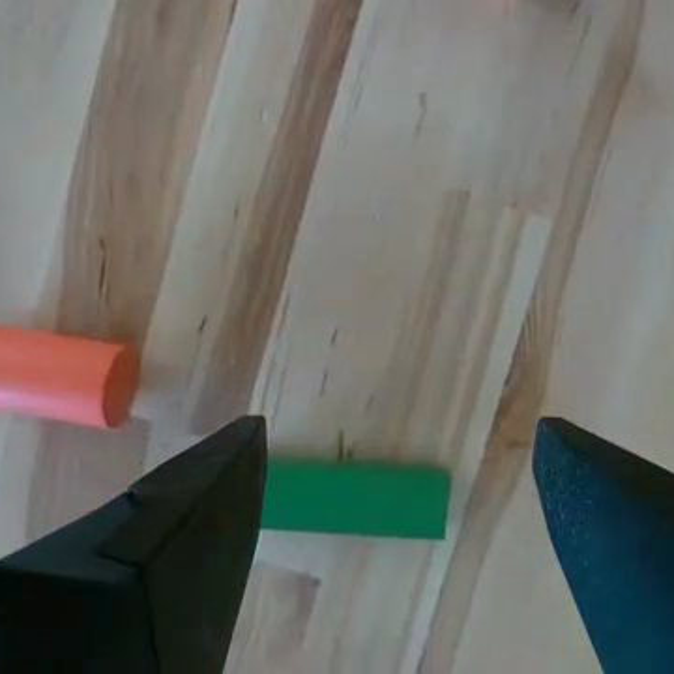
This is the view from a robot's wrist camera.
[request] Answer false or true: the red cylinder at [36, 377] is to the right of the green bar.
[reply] False
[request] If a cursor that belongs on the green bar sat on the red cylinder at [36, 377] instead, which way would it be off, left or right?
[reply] Left
